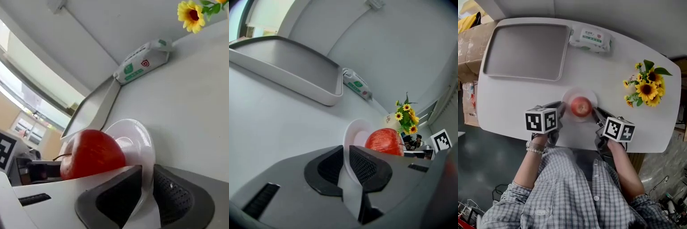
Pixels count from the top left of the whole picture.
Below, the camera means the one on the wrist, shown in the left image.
Which sits further from the lens, pixel (x=208, y=157) or pixel (x=108, y=117)? Pixel (x=108, y=117).
Which is closer: pixel (x=123, y=24), pixel (x=173, y=71)? Pixel (x=173, y=71).
Which object, pixel (x=104, y=64) or pixel (x=224, y=158), has more distance to the camera? Pixel (x=104, y=64).
how far pixel (x=123, y=24) from pixel (x=175, y=161) 54.0 cm.
